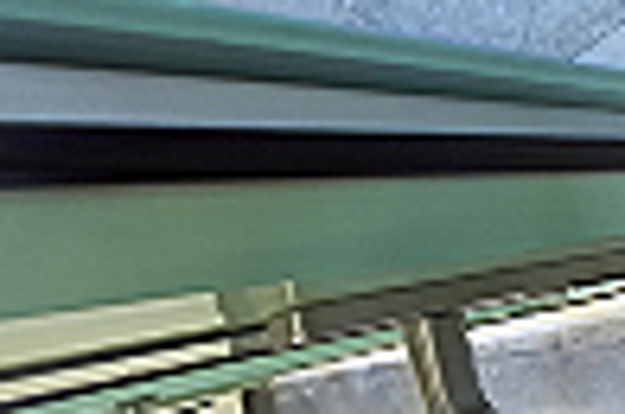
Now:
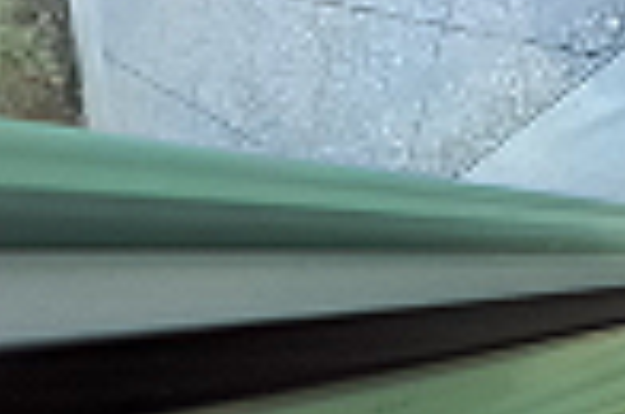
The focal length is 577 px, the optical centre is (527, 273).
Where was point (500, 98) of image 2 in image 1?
out of view
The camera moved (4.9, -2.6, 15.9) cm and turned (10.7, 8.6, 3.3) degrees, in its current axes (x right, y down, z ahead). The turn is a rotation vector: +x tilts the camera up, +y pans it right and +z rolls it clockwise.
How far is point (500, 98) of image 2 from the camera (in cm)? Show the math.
In image 1: out of view, so can't triangulate
Depth by eye ≈ 118.2 cm
